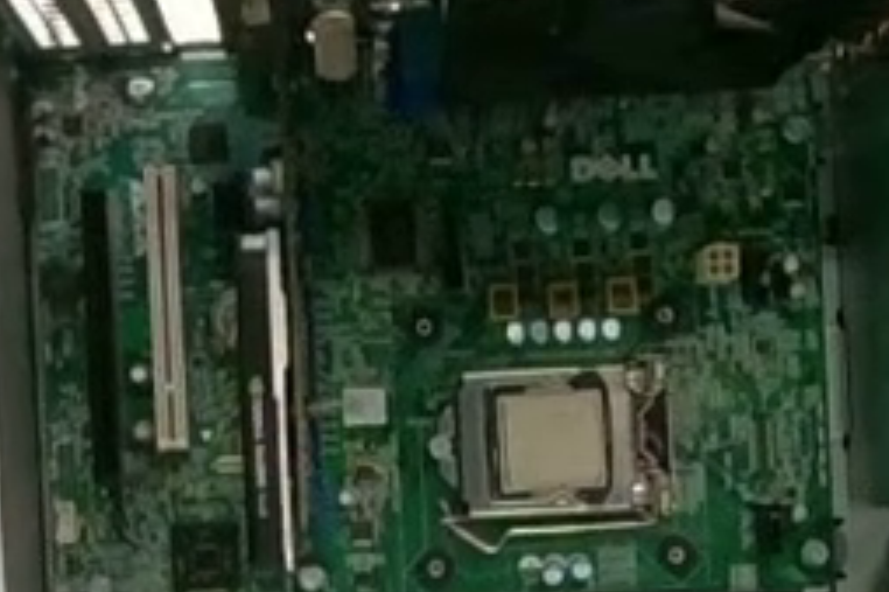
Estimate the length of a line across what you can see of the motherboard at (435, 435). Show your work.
Real span: about 24.3 cm
Edge pixels: (43, 448), (826, 424)
Apparent span = sqrt((826 - 43)^2 + (448 - 424)^2) = 783 px
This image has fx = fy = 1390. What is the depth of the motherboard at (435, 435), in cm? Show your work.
Depth = focal length * real span / apparent span = 1390 * 24.3 / 783 = 43.1 cm
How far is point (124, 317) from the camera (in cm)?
42.9
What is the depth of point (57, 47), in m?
0.417
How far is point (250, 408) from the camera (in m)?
0.364
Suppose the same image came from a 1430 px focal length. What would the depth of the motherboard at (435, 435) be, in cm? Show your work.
Depth = focal length * real span / apparent span = 1430 * 24.3 / 783 = 44.4 cm
